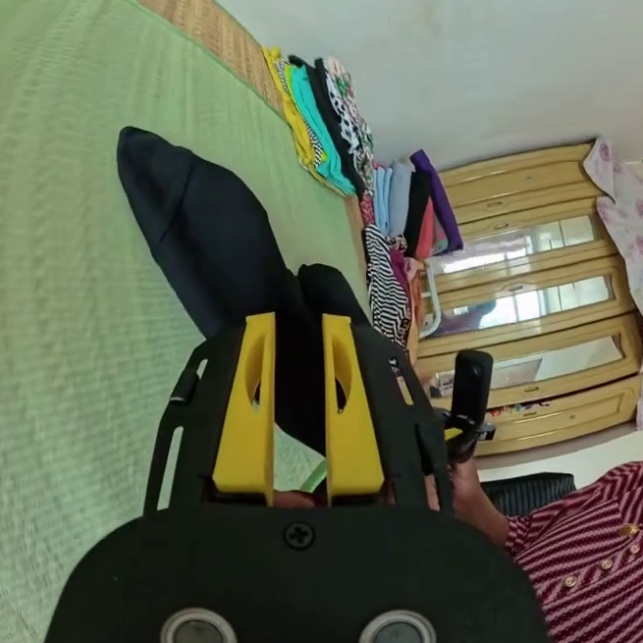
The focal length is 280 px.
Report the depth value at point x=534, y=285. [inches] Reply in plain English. Point x=534, y=285 has a depth from the camera of 54.0 inches.
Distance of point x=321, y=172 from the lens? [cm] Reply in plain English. From the viewpoint of this photo, point x=321, y=172 is 63.4 centimetres away.
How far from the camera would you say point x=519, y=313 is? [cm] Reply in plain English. In this image, the depth of point x=519, y=313 is roughly 141.6 centimetres.
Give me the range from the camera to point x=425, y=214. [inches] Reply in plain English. From the viewpoint of this photo, point x=425, y=214 is 47.0 inches away.
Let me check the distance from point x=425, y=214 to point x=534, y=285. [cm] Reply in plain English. A straight line from point x=425, y=214 to point x=534, y=285 would be 85.1 centimetres long.
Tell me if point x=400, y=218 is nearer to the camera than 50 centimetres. nope
